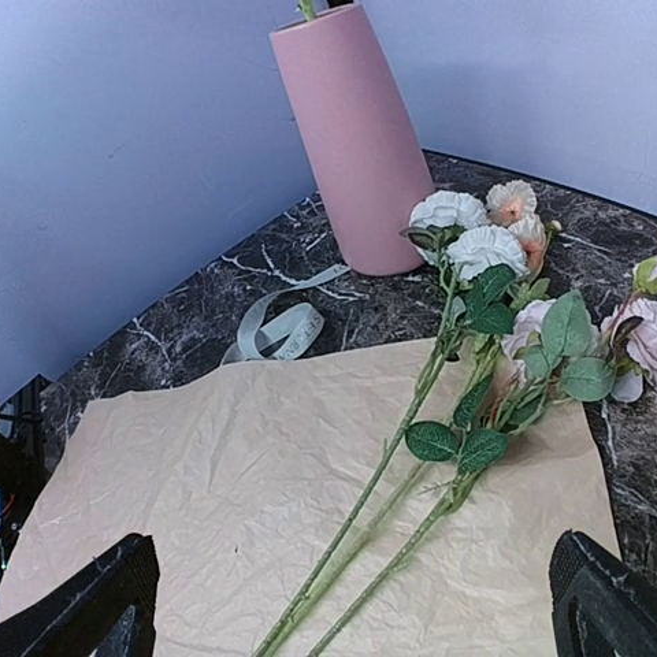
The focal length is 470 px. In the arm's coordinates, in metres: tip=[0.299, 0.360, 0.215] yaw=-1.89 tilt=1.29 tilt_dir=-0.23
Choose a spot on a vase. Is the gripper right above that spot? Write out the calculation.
Vase: at (367, 160)
Spot straight below the gripper: below the picture
Gap right in the picture ~ -0.006 m
Gap up in the picture ~ 0.372 m
Picture right, in the arm's axes = (cos(yaw), sin(yaw)) = (cos(-1.89), sin(-1.89)) = (-0.314, -0.949)
Picture up, in the arm's axes = (-sin(yaw), cos(yaw)) = (0.949, -0.314)
Move = gap right * picture right + gap up * picture up = -0.006 * (-0.314, -0.949) + 0.372 * (0.949, -0.314) = (0.355, -0.111) m
New position = tip + move = (0.299, 0.360) + (0.355, -0.111) = (0.654, 0.249) m
Distance to move = sqrt(0.355**2 + (-0.111)**2) = 0.372 m
Lined up (within 0.02 m)? 0.372 >= 0.02, so no
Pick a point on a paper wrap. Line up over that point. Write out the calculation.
Paper wrap: at (242, 466)
Spot straight below the gripper: below the picture
Gap right in the picture ~ -0.163 m
Gap up in the picture ~ 0.171 m
Picture right, in the arm's axes = (cos(yaw), sin(yaw)) = (cos(-1.89), sin(-1.89)) = (-0.314, -0.949)
Picture up, in the arm's axes = (-sin(yaw), cos(yaw)) = (0.949, -0.314)
Move = gap right * picture right + gap up * picture up = -0.163 * (-0.314, -0.949) + 0.171 * (0.949, -0.314) = (0.213, 0.101) m
New position = tip + move = (0.299, 0.360) + (0.213, 0.101) = (0.512, 0.461) m
Distance to move = sqrt(0.213**2 + 0.101**2) = 0.236 m
Lined up to begin with (within 0.02 m)? 0.236 >= 0.02, so no
